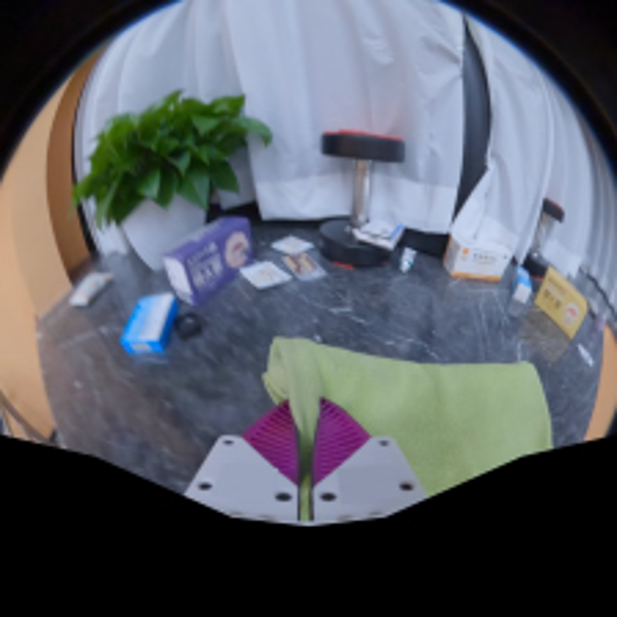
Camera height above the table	245 millimeters
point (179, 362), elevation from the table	0 millimeters
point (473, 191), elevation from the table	186 millimeters
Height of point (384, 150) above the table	234 millimeters
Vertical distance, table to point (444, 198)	152 millimeters
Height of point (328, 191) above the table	114 millimeters
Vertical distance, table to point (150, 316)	26 millimeters
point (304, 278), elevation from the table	0 millimeters
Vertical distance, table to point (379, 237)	72 millimeters
